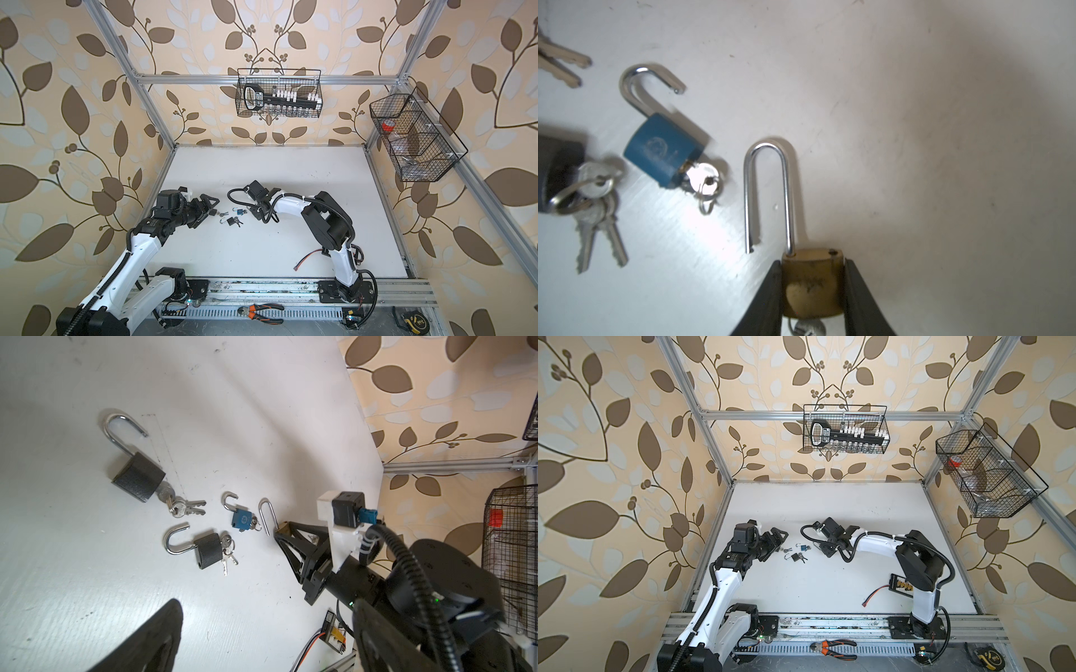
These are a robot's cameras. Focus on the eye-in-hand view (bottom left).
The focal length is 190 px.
Right or left: which way to slide the gripper toward the large black padlock at pixel (138,480)? Answer: left
How far sideways must you move the gripper to be aligned with the smaller black padlock at pixel (208,550) in mm? Positive means right. Answer: -67
How far away from the viewer does the large black padlock at pixel (138,480) sit in mm? Answer: 161
How far to go forward till I'm level with the smaller black padlock at pixel (208,550) in mm? Answer: 110
vertical offset of the large black padlock at pixel (138,480) from the tool axis in the gripper's own frame in mm? Use signs: + is down. Answer: -33
